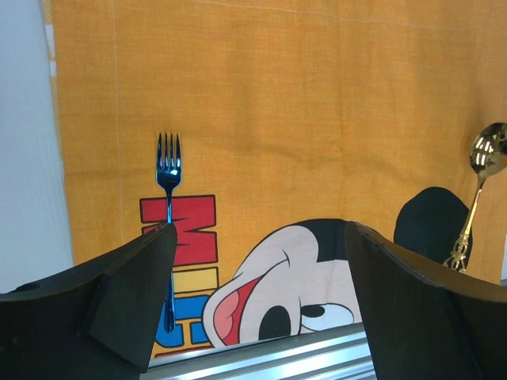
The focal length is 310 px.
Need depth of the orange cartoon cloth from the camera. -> 13.0 inches
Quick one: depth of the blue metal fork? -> 11.9 inches
